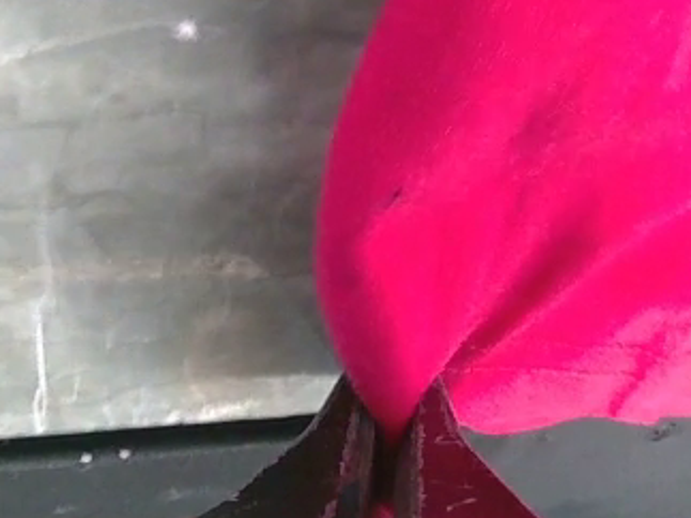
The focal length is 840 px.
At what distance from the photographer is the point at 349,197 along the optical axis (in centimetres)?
11.5

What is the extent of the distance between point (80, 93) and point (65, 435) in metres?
0.073

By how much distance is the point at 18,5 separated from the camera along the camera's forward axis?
0.301 feet

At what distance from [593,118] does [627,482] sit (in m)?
0.134

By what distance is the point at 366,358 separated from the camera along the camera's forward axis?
0.429 ft

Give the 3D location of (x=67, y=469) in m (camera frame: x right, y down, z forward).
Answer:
(-0.050, 0.038, 0.156)

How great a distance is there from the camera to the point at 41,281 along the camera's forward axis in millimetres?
122

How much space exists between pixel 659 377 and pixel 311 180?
0.088 metres

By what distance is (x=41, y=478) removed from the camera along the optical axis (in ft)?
0.513

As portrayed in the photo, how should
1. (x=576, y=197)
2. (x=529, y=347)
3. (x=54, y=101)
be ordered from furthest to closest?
(x=529, y=347)
(x=576, y=197)
(x=54, y=101)

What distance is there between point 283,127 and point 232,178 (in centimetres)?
1.0

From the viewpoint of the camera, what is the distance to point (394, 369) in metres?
0.131

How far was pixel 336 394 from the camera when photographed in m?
0.129

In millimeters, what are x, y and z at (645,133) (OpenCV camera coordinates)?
(42, -18, 115)

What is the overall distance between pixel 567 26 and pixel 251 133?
4.2 centimetres

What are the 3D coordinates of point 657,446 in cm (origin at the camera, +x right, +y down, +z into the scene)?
(7.8, 4.7, 20.2)

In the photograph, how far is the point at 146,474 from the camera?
16.3 centimetres

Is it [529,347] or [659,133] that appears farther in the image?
[529,347]

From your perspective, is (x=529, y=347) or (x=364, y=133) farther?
(x=529, y=347)

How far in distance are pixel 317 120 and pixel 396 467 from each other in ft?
0.148

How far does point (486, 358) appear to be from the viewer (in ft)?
0.479

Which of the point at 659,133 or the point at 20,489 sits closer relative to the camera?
the point at 659,133

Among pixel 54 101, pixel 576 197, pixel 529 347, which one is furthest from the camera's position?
pixel 529 347
